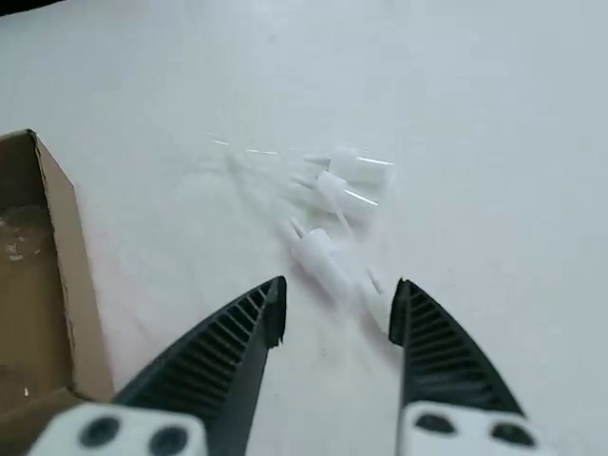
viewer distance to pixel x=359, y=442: 8.3 inches
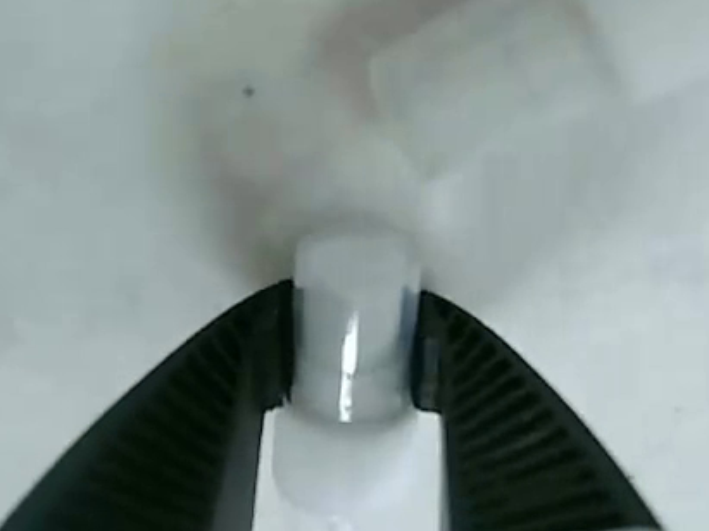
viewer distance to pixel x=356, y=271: 4.9 inches
